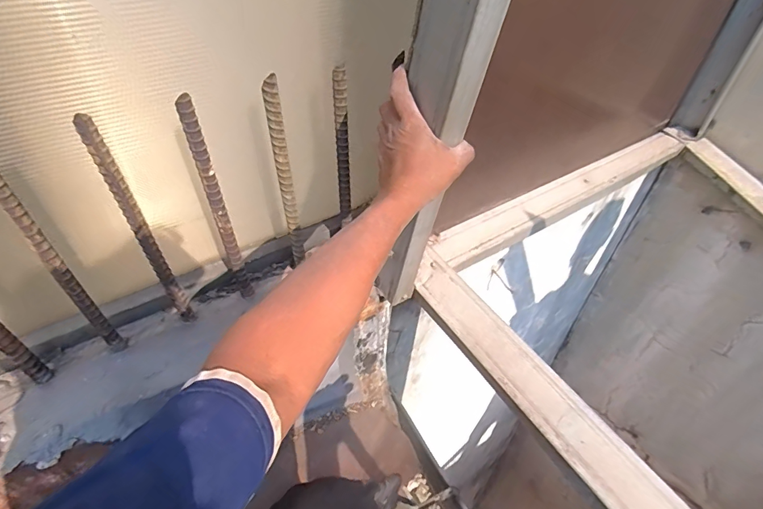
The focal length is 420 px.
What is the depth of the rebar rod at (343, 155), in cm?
64.3
